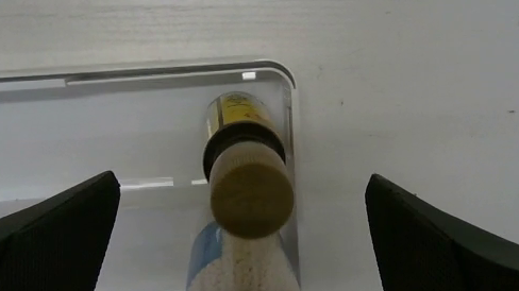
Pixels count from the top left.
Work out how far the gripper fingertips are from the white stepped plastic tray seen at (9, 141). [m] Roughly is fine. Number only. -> 0.20
